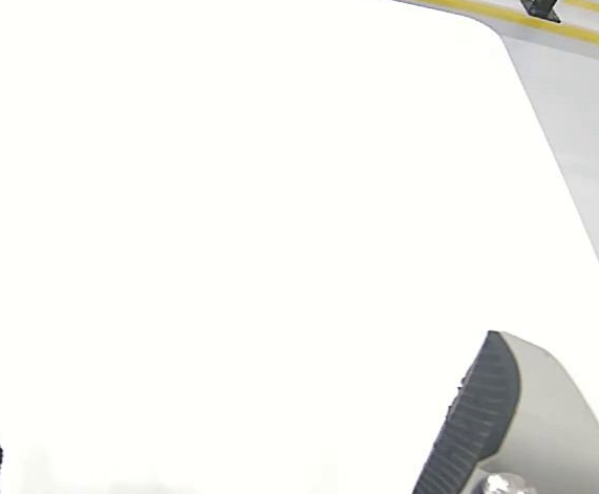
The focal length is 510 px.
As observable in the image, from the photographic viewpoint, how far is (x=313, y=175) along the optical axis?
0.299m

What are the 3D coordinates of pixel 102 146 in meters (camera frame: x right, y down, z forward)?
(-0.108, -0.052, 0.275)

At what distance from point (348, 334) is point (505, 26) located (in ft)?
6.905

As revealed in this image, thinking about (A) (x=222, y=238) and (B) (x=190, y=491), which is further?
(A) (x=222, y=238)

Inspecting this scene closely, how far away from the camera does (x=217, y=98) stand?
324mm

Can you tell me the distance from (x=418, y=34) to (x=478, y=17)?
5.904ft

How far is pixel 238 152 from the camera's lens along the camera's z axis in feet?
0.972

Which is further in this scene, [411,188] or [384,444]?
[411,188]

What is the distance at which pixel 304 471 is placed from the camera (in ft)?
0.617

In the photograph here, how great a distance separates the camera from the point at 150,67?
0.328 meters

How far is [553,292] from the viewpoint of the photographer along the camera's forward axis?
0.287 meters

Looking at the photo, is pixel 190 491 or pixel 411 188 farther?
pixel 411 188

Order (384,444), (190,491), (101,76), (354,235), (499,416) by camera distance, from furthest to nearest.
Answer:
1. (101,76)
2. (354,235)
3. (384,444)
4. (190,491)
5. (499,416)

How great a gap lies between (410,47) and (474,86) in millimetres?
58

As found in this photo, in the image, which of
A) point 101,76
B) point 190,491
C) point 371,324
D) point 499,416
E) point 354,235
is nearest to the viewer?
point 499,416

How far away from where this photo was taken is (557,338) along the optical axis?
26.5 cm

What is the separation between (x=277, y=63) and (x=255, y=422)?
0.256 meters

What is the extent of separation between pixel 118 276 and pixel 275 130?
141 mm

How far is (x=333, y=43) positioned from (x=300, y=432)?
0.300m

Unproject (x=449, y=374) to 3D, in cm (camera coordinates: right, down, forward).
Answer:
(6.7, 6.1, 23.4)

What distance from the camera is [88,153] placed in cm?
26.8

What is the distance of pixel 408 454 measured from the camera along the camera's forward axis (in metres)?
0.203

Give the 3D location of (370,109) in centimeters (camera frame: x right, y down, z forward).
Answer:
(4.5, -8.6, 35.5)
